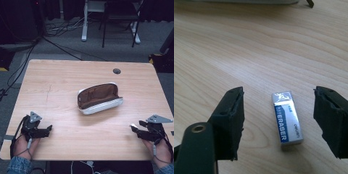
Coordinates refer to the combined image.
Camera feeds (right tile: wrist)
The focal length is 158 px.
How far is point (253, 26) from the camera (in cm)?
20.1
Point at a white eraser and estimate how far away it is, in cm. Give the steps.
Pixel: (286, 119)
Edge pixels: (282, 92), (292, 143)
Size in the image = √((292 - 282)² + (143 - 92)²) = 52 px
True size ≈ 4.2 cm
Depth = focal length · true size / size in the image = 158 · 4.2 / 52 = 12.8 cm
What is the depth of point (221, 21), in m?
0.210
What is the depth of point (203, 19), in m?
0.214
